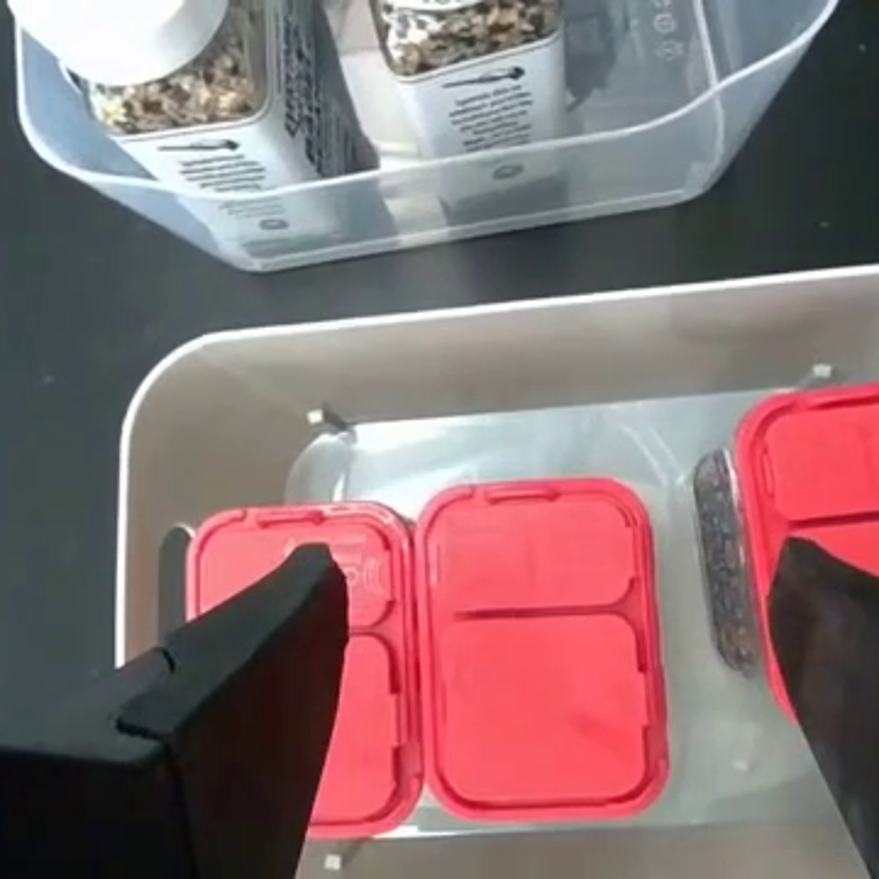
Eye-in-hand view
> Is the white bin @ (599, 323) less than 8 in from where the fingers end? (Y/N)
Y
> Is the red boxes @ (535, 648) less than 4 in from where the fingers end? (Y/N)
Y
